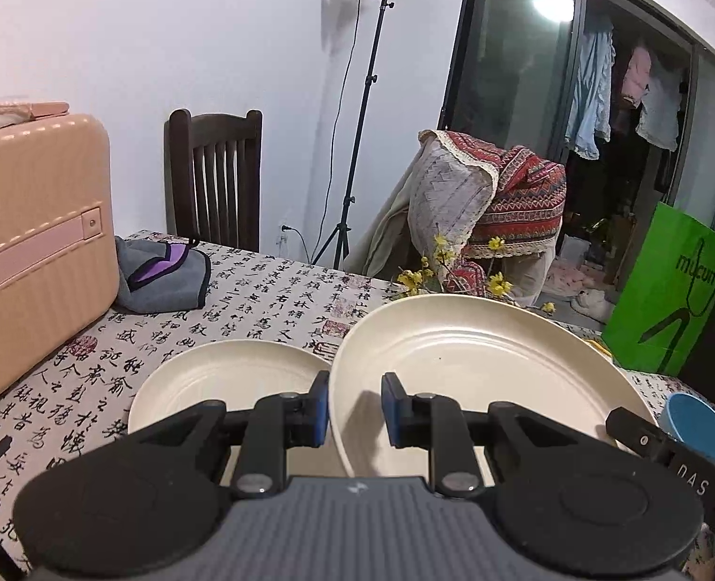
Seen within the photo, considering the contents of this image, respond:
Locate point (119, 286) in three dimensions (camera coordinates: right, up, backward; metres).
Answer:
(-0.298, 0.005, -0.369)

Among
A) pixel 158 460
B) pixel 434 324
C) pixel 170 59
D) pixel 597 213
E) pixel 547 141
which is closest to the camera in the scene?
pixel 158 460

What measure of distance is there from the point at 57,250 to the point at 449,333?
365 millimetres

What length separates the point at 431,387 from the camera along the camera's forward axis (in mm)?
187

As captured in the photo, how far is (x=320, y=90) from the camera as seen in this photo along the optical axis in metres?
1.546

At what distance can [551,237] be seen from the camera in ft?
3.175

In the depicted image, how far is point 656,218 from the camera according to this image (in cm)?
42.6

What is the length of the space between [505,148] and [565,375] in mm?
1898

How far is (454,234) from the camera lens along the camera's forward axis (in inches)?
33.06

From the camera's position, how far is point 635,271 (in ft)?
1.553

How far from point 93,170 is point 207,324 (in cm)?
22.7

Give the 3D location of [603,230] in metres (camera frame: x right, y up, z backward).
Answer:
(2.831, 0.696, -3.302)

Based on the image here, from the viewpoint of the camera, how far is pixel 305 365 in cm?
34.5

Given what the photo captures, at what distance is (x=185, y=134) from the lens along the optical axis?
61.7 centimetres

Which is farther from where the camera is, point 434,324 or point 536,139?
point 536,139

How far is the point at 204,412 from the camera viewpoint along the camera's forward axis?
8.9cm

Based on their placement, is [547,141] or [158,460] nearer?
[158,460]

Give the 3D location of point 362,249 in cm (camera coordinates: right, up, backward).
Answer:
(1.9, 14.7, -126.8)

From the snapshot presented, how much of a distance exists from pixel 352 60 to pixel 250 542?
1.743 m

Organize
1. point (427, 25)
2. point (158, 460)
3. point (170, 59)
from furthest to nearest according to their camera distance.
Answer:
point (427, 25)
point (170, 59)
point (158, 460)

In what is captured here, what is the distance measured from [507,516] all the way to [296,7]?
145.5cm

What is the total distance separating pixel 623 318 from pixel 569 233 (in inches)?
138.67

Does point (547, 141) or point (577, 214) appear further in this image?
point (577, 214)
